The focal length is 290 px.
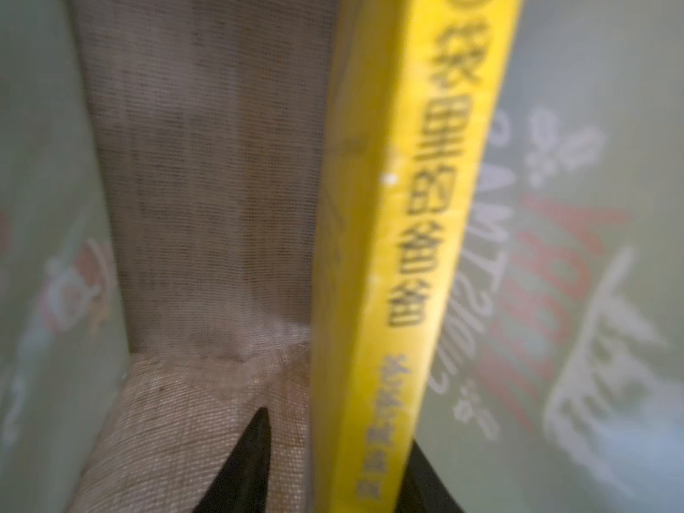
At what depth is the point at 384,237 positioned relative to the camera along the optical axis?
4.2cm

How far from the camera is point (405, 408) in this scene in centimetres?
5.2

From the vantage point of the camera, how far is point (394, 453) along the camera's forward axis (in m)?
0.06

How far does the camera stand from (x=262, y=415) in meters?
0.09

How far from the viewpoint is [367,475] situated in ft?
0.19

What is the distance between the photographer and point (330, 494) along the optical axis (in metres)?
0.06

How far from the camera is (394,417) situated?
0.171ft

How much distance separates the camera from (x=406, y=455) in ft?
0.19
